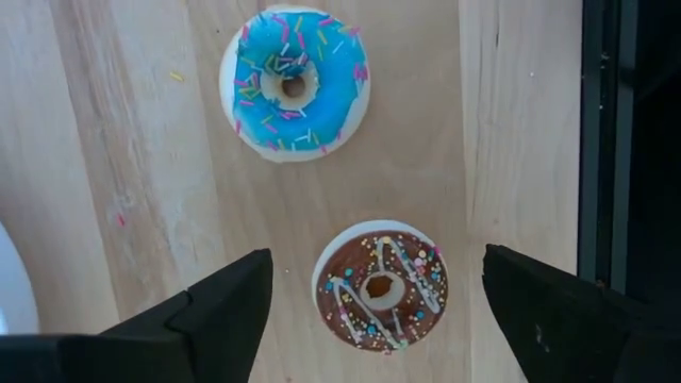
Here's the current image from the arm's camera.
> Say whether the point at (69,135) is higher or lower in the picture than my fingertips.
In the picture, the point at (69,135) appears higher than the fingertips.
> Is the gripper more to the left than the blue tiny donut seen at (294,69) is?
no
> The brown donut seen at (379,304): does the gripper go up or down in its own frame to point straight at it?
It's down in the gripper's frame.
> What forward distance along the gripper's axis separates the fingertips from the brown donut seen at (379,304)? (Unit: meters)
0.006 m.
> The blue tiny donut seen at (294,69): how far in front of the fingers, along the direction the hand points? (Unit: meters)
That'd be 0.020 m.
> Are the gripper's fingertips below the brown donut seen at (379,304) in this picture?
No.
